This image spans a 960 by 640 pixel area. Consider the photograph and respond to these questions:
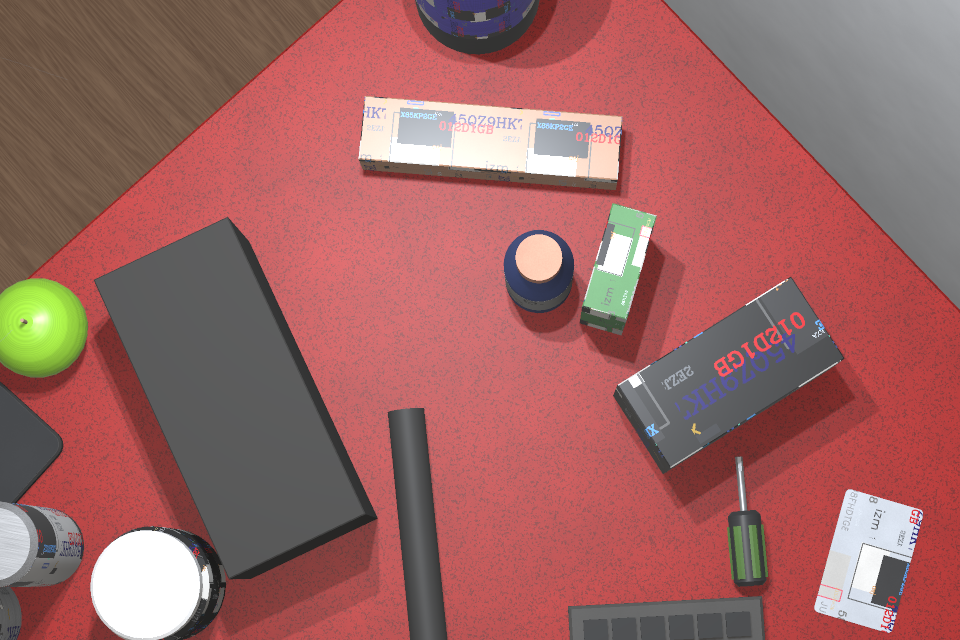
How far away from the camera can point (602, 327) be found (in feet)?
4.459

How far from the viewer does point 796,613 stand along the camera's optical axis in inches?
52.93

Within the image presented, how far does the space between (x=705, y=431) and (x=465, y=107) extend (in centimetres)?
27.6

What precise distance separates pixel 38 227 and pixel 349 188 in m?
1.041

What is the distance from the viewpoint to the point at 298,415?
1272 millimetres

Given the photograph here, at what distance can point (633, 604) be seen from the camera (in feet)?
4.382

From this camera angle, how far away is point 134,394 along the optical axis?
137.7cm

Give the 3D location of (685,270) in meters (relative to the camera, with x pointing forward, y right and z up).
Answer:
(1.376, 0.142, 0.034)

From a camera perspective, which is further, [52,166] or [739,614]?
[52,166]

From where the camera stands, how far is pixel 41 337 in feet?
4.340

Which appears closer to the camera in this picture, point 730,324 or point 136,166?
point 730,324

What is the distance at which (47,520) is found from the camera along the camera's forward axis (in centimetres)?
128.0

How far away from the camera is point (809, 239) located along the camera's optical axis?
1.376 meters

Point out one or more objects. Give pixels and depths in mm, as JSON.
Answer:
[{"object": "card", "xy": [868, 561], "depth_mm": 1346}, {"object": "jar", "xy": [158, 584], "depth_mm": 1266}]

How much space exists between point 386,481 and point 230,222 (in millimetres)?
212

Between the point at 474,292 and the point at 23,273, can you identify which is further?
the point at 23,273

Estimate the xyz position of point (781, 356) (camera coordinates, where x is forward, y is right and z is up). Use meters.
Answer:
(1.289, 0.195, -0.024)

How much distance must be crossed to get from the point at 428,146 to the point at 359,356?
0.152 metres
